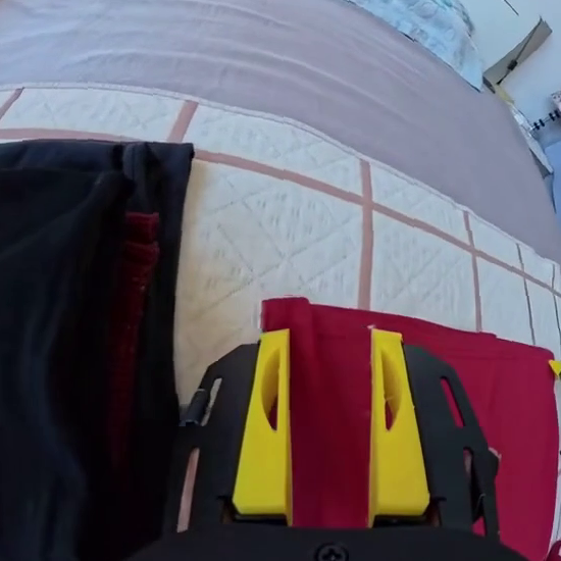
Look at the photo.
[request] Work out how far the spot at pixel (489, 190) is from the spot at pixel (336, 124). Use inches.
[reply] 17.5 inches
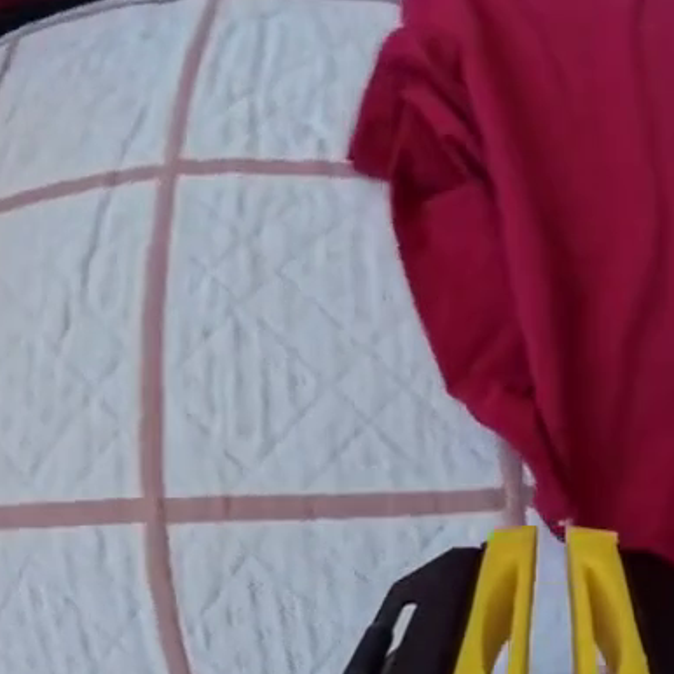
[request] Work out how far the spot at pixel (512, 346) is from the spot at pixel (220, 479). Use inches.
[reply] 9.4 inches
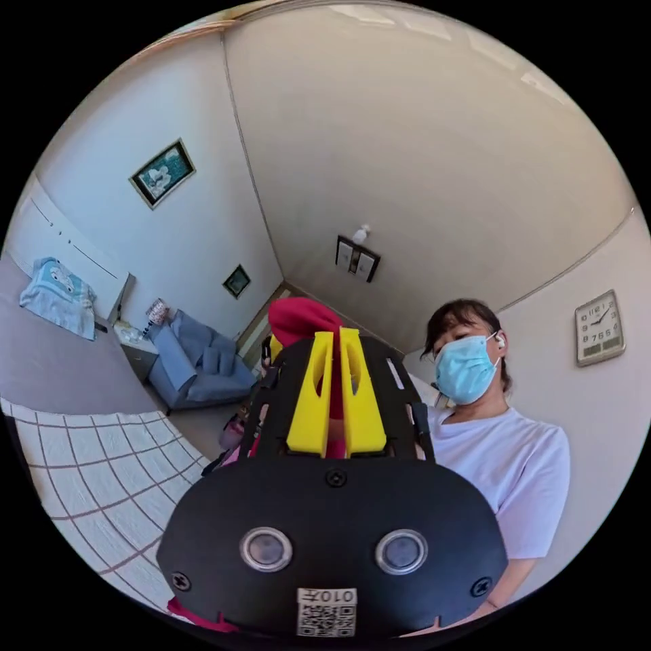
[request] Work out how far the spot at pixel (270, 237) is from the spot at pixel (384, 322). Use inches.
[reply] 140.3 inches
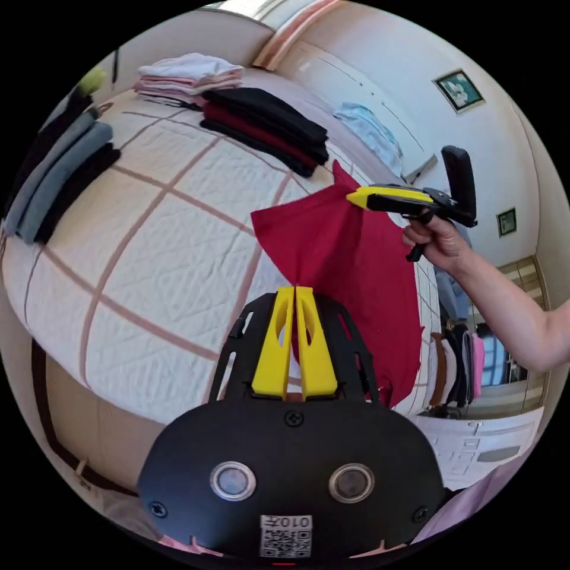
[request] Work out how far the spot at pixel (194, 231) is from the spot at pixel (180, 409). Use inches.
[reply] 14.2 inches
